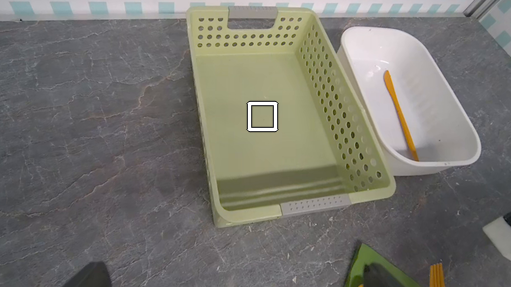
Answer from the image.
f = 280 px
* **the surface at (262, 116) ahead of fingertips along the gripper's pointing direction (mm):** 328
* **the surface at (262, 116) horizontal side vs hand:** right
